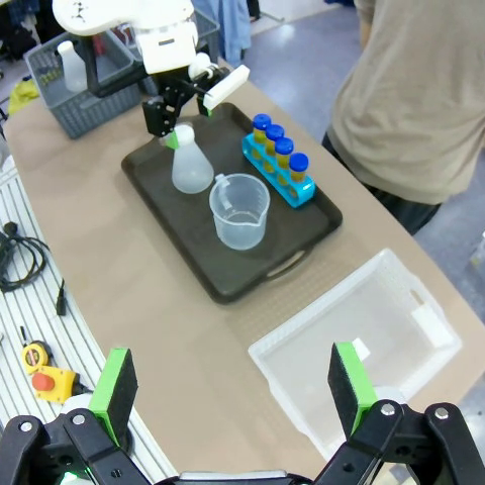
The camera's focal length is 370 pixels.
> I'm curious how wide the white conical flask @ 193,172 is.
a) 0.129 m
b) 0.062 m
b
> How far is the white conical flask @ 193,172 located from the black tray @ 229,273?
a) 0.198 m
b) 0.117 m
c) 0.336 m
a
